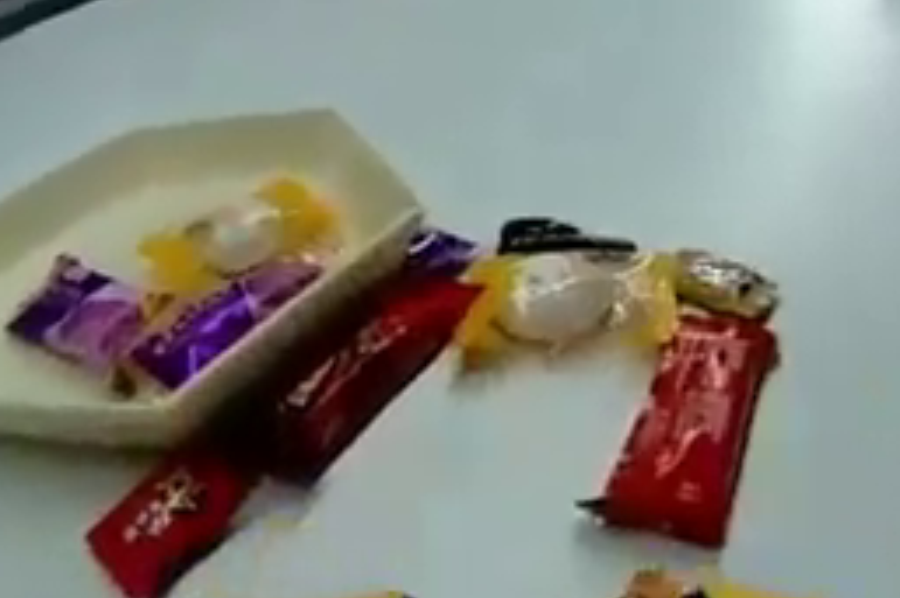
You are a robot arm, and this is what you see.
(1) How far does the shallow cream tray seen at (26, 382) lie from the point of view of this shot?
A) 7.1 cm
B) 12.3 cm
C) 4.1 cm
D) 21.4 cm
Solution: D) 21.4 cm
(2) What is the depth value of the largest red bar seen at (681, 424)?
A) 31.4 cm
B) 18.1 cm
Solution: B) 18.1 cm
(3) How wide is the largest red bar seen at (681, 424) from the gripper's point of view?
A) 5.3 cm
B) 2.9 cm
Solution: B) 2.9 cm
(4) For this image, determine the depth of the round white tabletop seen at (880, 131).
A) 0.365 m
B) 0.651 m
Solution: A) 0.365 m
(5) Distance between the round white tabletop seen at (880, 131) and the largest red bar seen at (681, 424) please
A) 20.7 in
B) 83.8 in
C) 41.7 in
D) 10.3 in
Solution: D) 10.3 in
